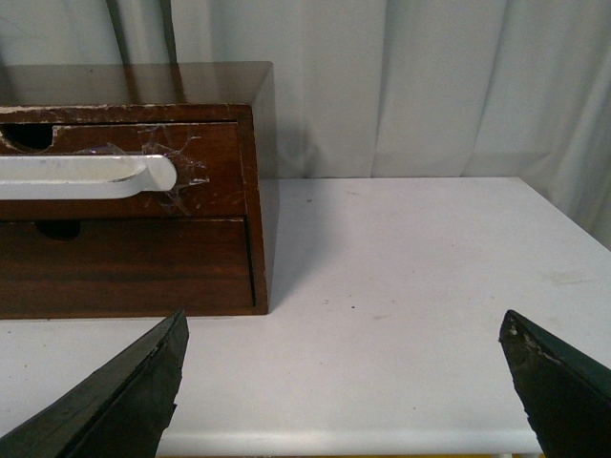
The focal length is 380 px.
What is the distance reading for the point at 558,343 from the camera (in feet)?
0.28

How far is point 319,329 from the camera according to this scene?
37.5 centimetres

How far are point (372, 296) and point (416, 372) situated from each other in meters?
0.10

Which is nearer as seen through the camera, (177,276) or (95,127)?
(95,127)

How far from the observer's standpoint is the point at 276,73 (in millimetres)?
576

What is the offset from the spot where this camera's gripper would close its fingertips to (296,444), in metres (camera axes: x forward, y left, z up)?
(0.180, 0.015, -0.134)

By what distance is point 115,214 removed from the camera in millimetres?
319

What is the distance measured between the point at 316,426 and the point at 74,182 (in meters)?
0.25

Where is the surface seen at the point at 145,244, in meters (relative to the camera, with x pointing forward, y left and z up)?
(0.336, 0.142, -0.010)

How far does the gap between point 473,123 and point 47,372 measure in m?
0.65

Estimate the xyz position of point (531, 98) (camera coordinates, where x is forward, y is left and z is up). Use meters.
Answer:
(0.592, -0.355, 0.212)

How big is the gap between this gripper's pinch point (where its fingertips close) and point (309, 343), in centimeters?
27.1

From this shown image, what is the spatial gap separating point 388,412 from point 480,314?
0.16 m

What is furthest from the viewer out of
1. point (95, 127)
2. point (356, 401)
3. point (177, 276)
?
point (177, 276)

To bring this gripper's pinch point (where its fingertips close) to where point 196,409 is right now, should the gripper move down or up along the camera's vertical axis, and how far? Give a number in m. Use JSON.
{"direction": "down", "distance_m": 0.119}

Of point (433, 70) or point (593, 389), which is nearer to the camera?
point (593, 389)

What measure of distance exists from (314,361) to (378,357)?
0.192ft

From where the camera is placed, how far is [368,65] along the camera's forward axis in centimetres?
56.0

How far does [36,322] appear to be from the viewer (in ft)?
1.26

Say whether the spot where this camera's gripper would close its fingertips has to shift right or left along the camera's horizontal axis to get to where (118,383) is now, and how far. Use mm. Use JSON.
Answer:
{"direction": "left", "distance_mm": 43}

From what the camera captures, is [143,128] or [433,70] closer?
[143,128]

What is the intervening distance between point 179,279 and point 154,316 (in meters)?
0.06

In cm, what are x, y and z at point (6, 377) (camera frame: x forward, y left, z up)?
(33.0, 26.2, -12.6)

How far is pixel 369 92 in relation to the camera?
582mm

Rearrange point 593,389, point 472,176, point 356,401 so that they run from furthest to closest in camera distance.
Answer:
point 472,176, point 356,401, point 593,389

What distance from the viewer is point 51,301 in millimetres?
371

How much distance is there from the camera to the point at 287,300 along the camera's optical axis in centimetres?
41.2
